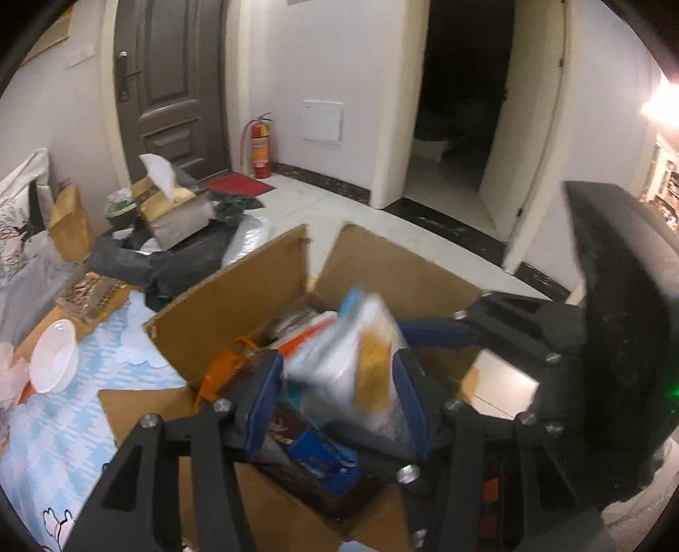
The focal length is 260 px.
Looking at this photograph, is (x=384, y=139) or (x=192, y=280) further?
(x=384, y=139)

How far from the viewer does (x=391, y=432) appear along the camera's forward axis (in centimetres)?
10.6

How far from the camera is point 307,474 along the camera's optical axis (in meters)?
0.147

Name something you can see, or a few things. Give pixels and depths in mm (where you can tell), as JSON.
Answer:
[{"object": "tissue box", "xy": [178, 212], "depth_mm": 297}, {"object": "cracker packet", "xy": [357, 361]}]

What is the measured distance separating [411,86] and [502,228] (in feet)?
3.436

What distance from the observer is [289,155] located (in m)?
1.704

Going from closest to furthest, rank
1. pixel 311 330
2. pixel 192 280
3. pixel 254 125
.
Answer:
1. pixel 311 330
2. pixel 192 280
3. pixel 254 125

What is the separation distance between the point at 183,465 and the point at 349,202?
64.09 inches

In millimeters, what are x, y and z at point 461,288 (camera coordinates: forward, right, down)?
(179, 91, 1)

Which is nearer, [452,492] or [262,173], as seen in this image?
[452,492]

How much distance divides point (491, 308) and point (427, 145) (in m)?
2.889

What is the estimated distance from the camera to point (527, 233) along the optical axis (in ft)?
3.380

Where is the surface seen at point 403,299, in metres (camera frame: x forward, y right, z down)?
(0.197, 0.050, 0.009)

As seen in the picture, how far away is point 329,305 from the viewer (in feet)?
0.732

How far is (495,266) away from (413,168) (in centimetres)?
137.5

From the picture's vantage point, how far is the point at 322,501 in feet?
0.471

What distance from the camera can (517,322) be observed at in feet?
0.406

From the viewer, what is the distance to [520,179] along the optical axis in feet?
3.973
